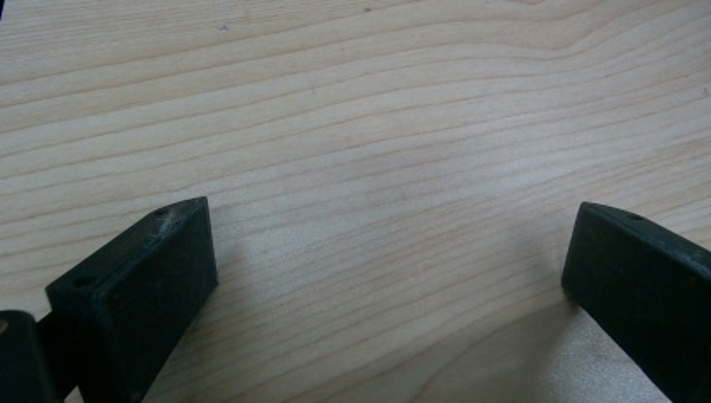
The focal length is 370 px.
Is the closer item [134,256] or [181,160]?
[134,256]

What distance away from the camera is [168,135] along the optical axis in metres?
0.117

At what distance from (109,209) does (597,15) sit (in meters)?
0.186

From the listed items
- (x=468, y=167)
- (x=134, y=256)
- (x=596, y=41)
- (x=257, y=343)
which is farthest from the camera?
(x=596, y=41)

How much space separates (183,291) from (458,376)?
0.217 feet

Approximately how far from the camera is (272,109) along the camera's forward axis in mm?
121

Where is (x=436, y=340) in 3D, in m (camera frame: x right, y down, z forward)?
(0.020, 0.035, 0.092)

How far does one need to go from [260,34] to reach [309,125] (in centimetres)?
4.6

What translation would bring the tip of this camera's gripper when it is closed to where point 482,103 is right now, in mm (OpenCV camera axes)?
(33, -41, 10)

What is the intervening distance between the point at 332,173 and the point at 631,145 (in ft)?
0.318

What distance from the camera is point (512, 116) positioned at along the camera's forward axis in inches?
4.75

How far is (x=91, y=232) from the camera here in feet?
0.339

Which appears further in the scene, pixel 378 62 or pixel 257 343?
pixel 378 62

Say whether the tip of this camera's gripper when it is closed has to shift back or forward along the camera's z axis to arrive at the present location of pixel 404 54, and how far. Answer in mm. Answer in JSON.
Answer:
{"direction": "forward", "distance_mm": 18}

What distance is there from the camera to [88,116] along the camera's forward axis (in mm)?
119

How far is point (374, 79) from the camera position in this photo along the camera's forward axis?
4.99 inches

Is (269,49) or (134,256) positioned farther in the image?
(269,49)

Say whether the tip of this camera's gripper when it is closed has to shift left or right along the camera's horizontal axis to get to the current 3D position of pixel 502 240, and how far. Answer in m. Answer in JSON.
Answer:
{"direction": "right", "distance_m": 0.032}

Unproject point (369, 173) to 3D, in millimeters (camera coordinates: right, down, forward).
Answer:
(4, -9, 111)

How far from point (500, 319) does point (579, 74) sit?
0.094m

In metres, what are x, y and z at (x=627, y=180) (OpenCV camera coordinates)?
(0.084, -0.007, 0.111)

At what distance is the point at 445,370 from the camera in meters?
0.089

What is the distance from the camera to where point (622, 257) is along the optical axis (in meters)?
0.067

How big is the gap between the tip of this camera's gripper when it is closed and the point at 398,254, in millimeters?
15

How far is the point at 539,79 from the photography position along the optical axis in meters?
0.128

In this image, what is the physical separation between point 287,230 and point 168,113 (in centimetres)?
5.9

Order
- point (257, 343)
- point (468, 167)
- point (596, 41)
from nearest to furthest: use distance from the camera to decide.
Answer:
1. point (257, 343)
2. point (468, 167)
3. point (596, 41)
